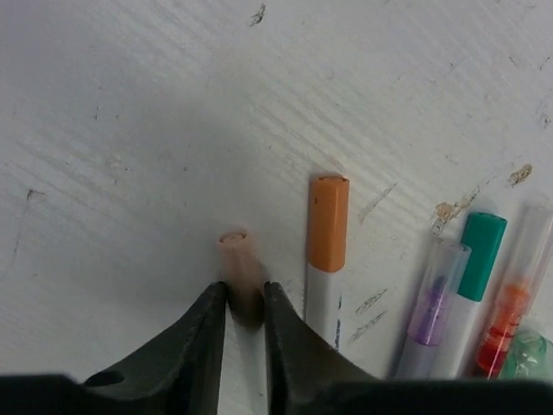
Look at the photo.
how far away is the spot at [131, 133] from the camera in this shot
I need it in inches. Looks like 5.2in.
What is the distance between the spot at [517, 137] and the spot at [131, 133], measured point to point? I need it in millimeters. It comes to 131mm.
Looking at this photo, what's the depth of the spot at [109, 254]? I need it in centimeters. 14.1cm from the camera.
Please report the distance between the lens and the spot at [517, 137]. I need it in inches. Looks like 5.9in.
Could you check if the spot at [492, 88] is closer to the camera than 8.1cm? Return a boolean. False
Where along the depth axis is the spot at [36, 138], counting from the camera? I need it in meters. I'd estimate 0.129m.
